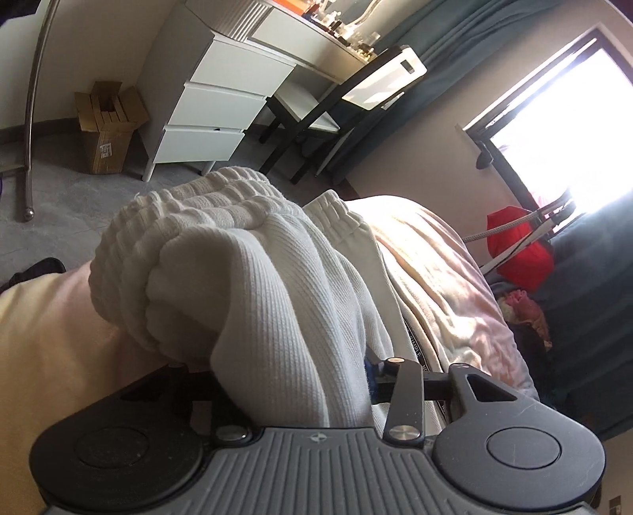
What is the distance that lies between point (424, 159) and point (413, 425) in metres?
1.781

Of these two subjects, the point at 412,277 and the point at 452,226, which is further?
the point at 452,226

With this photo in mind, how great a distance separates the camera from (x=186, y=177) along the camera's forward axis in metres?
1.083

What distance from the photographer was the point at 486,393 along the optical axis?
79 millimetres

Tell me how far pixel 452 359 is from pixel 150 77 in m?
1.218

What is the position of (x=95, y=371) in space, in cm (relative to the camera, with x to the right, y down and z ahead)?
(-12.3, 5.2, 12.1)

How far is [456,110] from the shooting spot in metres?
1.393

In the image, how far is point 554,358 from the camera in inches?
51.12

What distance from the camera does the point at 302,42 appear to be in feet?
2.432

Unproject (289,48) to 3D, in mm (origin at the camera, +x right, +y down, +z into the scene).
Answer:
(-98, -735, 735)

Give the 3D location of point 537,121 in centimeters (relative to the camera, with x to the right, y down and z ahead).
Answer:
(131.5, -94.0, 122.7)

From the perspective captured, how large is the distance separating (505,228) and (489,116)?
33.33 inches

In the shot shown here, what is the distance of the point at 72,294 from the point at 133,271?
111 mm

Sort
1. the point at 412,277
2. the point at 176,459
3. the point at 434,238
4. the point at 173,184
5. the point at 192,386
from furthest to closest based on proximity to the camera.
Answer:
the point at 173,184 > the point at 434,238 > the point at 412,277 > the point at 192,386 > the point at 176,459

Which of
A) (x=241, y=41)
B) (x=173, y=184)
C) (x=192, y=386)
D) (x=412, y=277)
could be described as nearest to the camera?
(x=192, y=386)

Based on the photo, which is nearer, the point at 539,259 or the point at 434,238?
the point at 434,238

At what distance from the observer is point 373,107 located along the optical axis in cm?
120.6

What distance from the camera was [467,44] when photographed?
1.125m

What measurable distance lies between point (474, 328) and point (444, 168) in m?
1.358

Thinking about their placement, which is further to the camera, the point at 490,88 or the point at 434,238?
the point at 490,88

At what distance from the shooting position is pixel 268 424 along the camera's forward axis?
0.066 m

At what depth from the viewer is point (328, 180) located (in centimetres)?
185.4

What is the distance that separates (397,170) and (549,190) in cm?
96.9
